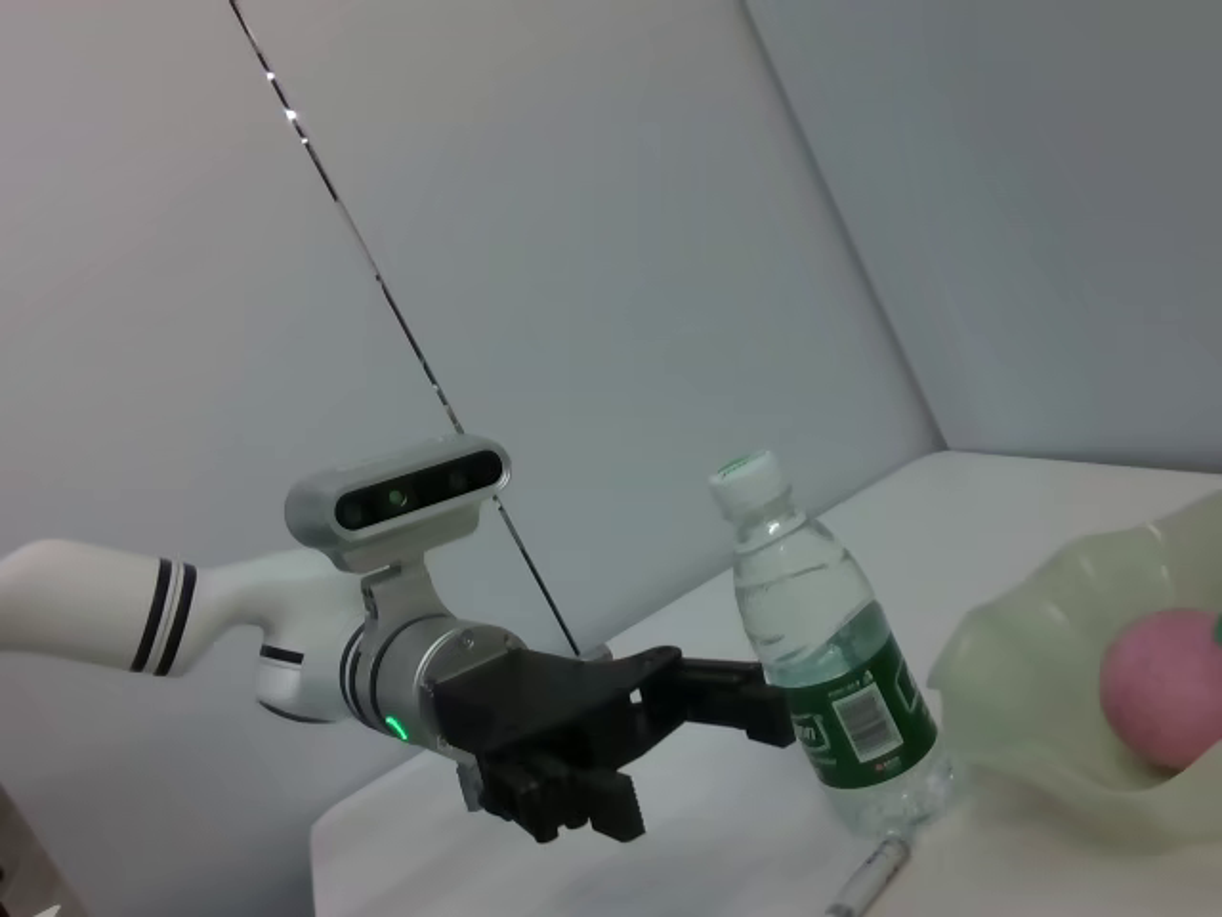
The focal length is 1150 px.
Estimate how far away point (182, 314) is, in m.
0.828
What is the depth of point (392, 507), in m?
0.505
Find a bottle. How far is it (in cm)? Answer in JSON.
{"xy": [816, 625], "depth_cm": 49.3}
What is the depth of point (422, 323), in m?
0.885
